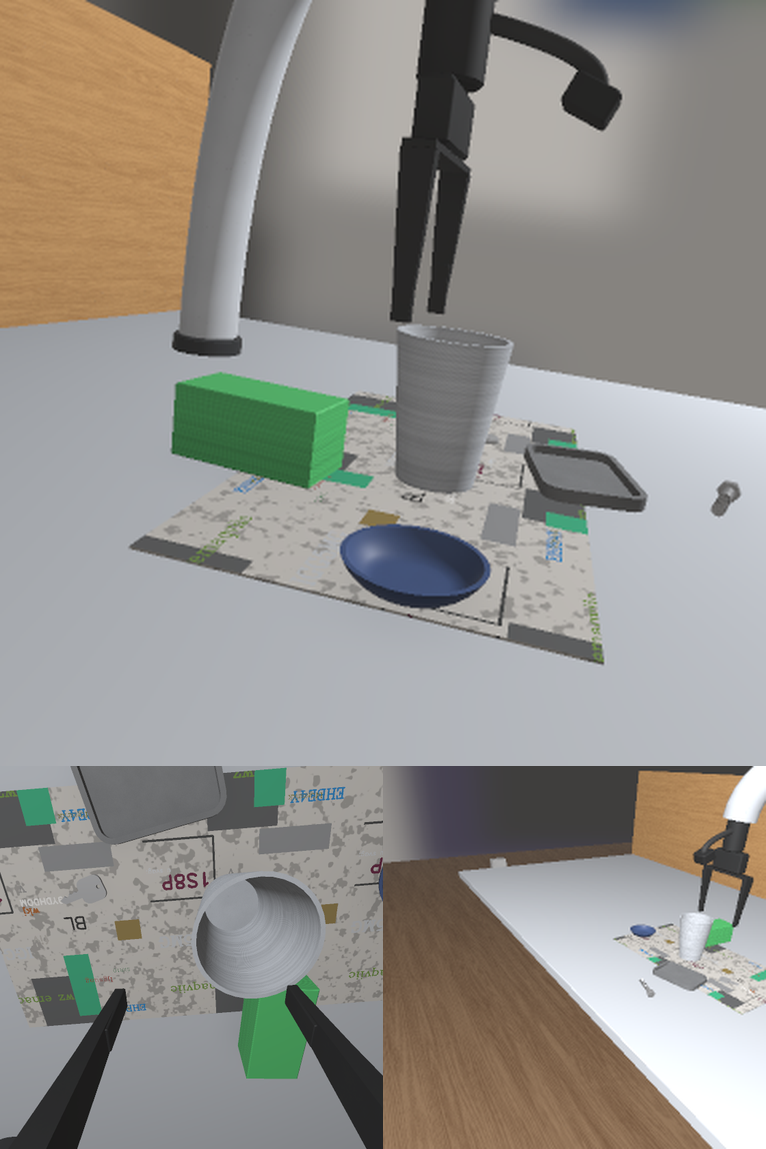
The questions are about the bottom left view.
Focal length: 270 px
Q1. How far from the camera would you say the tray at [148, 798] is?
[1] 13.8 centimetres
[2] 8.1 centimetres
[3] 23.5 centimetres
[4] 4.8 centimetres
A1. 3

Q2. camera to the spot at [228, 928] distance pls
[1] 85.3 centimetres
[2] 28.1 centimetres
[3] 49.0 centimetres
A2. 2

Q3. Would the key at [88, 890] be more than 20 centimetres from the camera in this shot?
[1] No
[2] Yes
A3. 2

Q4. Is the camera more than 10 centimetres away from the spot at [209, 786]?
[1] No
[2] Yes
A4. 2

Q5. Find the real distance, not the image one, between the cup at [257, 933] and the key at [88, 890].
[1] 16.8 centimetres
[2] 7.6 centimetres
[3] 36.9 centimetres
[4] 3.5 centimetres
A5. 1

Q6. Give the depth of the cup at [257, 933] relative to the camera.
[1] 14.9 centimetres
[2] 25.6 centimetres
A6. 2

